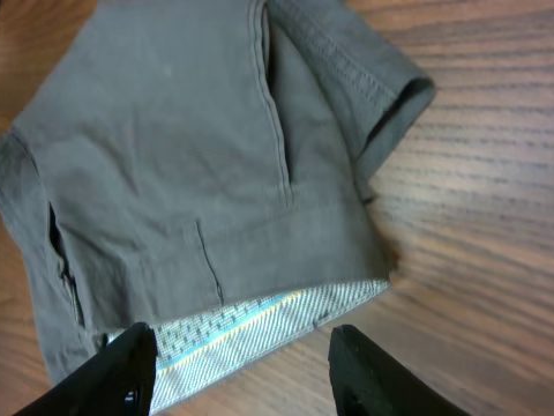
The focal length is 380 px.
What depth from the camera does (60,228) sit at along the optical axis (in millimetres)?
235

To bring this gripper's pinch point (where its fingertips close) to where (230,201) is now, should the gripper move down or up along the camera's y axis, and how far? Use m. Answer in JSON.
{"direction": "up", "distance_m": 0.038}

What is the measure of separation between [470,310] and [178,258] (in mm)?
154

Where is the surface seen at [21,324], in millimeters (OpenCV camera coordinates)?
(-233, 106, 319)

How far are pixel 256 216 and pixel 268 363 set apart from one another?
94mm

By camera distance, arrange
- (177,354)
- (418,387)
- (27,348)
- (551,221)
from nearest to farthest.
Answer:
(418,387) → (551,221) → (177,354) → (27,348)

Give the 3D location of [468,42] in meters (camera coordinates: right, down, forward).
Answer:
(0.095, -0.083, 0.195)

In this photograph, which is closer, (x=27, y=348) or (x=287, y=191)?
(x=287, y=191)

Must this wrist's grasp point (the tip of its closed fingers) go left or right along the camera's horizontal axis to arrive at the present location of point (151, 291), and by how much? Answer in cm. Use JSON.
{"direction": "left", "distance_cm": 6.7}

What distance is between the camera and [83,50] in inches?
11.15

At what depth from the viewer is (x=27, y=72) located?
0.334 meters

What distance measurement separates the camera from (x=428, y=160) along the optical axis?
0.652 feet

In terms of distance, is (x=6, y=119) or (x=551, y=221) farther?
(x=6, y=119)

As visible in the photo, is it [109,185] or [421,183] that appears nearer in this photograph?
[421,183]

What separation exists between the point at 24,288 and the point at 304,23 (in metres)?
0.320

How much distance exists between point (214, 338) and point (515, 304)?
148 millimetres

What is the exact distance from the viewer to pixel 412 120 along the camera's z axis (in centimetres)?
20.1

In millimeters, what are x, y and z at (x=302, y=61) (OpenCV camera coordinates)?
(14, -78, 202)

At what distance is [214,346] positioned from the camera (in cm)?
20.5

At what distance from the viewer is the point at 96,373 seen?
6.3 cm

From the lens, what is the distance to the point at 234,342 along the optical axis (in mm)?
201

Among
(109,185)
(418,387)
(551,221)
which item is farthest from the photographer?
(109,185)

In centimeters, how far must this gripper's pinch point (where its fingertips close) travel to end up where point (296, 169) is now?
11.3

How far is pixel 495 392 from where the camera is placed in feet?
0.599

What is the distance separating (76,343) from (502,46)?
334 millimetres

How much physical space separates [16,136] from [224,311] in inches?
9.74

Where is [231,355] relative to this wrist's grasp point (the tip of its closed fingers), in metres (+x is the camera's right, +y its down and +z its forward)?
(-0.016, 0.046, 0.109)
